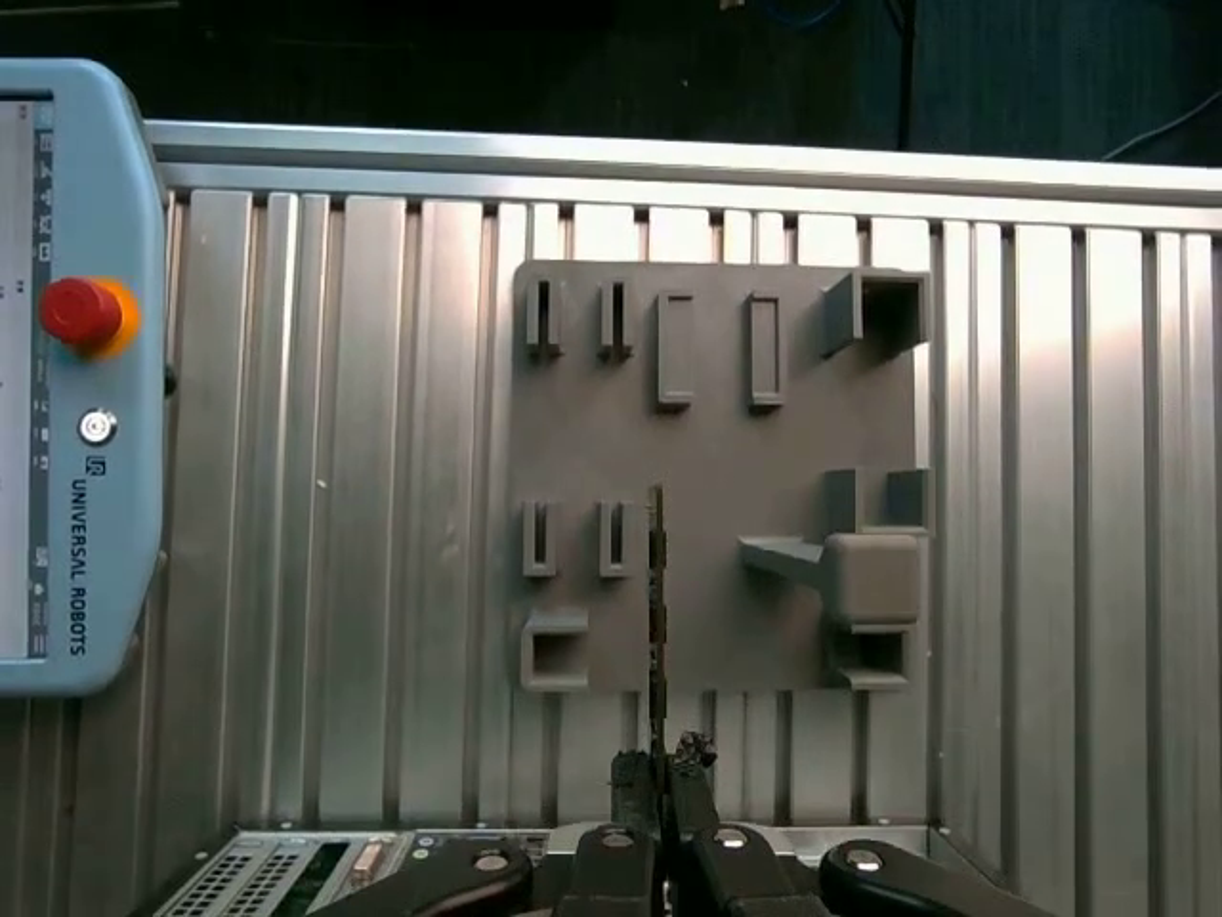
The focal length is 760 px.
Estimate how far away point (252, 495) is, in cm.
37.9
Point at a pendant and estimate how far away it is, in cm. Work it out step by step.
Location: (125, 213)
Endpoints: (83, 60), (83, 694)
Span in pixels = 694 - 60 = 634 px
Actual span ~ 29.0 cm
Depth = focal length * actual span / span in pixels = 760 * 29.0 / 634 = 34.8 cm
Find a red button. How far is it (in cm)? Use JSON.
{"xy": [77, 312], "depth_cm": 32.0}
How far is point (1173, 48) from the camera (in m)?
1.269
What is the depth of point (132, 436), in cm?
33.9
